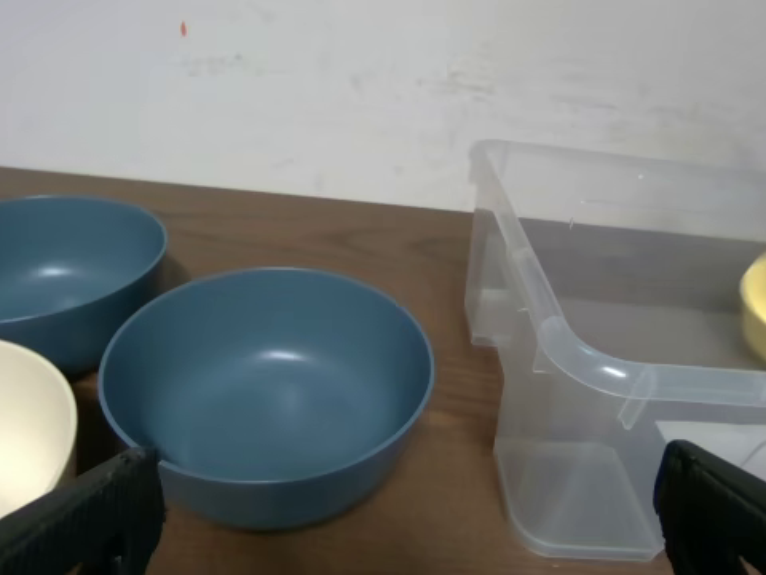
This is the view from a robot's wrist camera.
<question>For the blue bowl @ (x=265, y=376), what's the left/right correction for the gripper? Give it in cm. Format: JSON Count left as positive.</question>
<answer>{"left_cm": 8.9}</answer>
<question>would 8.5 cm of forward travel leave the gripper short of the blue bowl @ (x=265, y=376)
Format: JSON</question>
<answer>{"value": true}</answer>
